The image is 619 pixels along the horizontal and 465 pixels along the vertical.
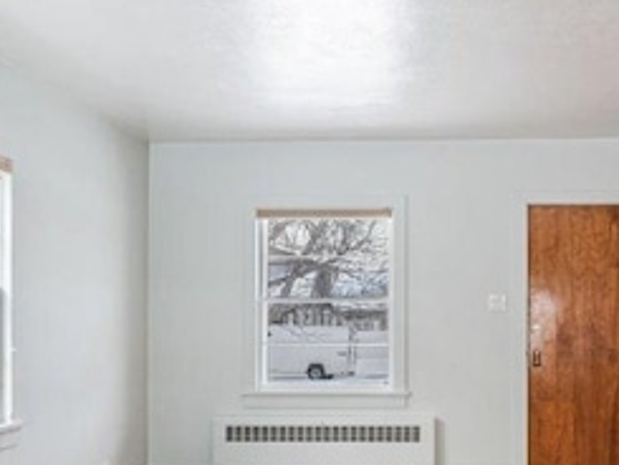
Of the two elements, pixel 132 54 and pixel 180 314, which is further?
pixel 180 314

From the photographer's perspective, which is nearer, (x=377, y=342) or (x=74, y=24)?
(x=74, y=24)

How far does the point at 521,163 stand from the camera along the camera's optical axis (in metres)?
6.23

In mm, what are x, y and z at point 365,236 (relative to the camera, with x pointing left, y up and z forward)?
(-441, -32, 6475)

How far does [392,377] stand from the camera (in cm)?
632

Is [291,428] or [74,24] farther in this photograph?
[291,428]

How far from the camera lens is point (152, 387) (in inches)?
261

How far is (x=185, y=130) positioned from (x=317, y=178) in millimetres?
1005

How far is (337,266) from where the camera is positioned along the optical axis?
6513 mm

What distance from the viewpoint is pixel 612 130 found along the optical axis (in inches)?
230

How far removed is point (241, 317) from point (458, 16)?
347 cm

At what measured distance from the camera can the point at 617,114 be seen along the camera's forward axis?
5358 millimetres

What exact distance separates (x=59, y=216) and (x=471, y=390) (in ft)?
10.0

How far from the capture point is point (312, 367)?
649cm

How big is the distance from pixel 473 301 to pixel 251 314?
5.45ft

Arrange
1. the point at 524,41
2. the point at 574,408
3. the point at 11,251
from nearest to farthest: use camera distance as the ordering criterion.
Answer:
the point at 524,41
the point at 11,251
the point at 574,408

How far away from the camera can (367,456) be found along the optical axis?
241 inches

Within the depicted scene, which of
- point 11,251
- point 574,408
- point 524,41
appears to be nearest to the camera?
point 524,41

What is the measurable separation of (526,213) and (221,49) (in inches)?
114

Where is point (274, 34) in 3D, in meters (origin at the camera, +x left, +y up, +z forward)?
(0.14, 0.89, 3.95)

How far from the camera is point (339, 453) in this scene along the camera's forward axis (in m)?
6.14

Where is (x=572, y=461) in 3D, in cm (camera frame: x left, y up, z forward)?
(-192, -167, 597)

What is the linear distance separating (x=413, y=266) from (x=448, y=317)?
46cm
